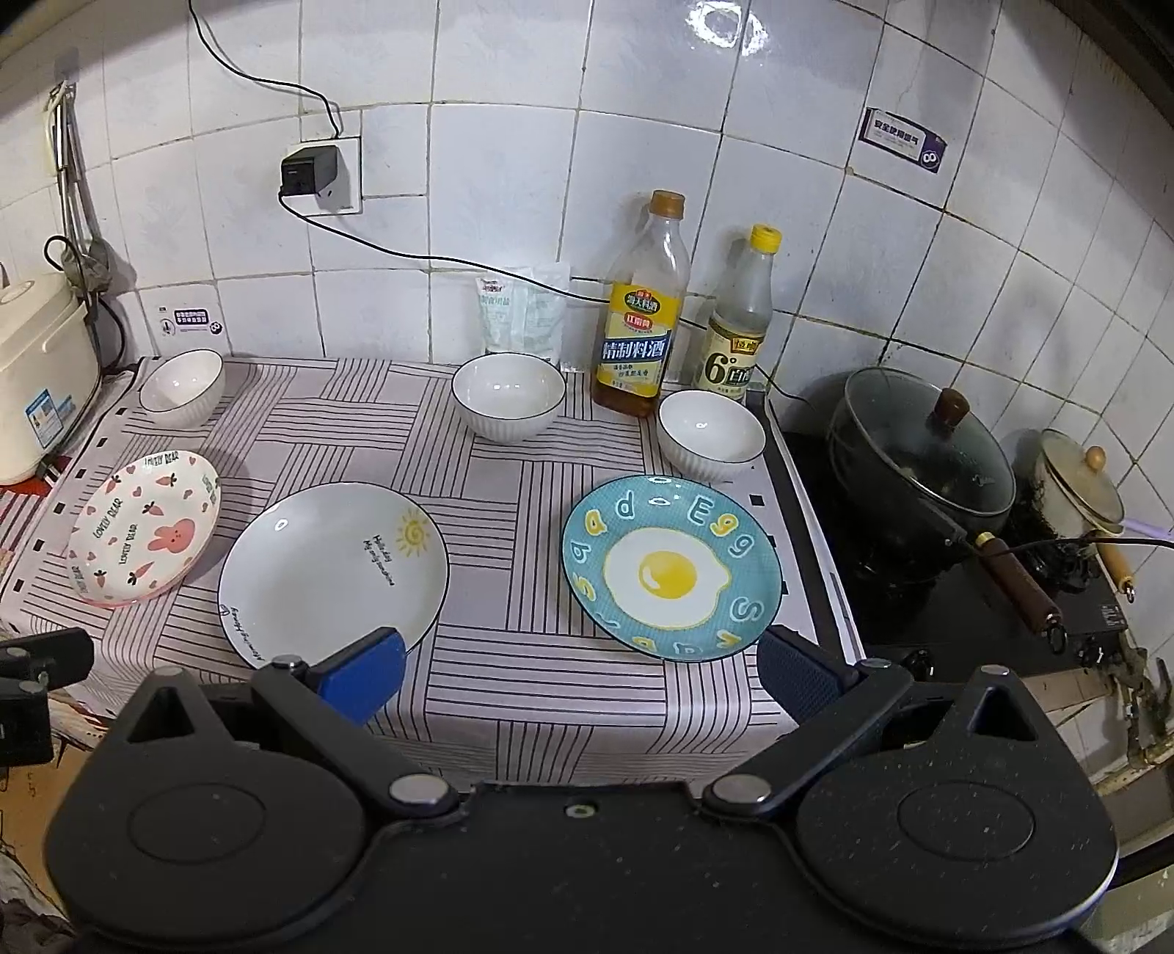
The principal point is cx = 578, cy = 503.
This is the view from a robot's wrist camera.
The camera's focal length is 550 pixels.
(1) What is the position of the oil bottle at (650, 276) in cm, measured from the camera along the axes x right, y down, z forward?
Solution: (7.2, -23.4, 51.6)
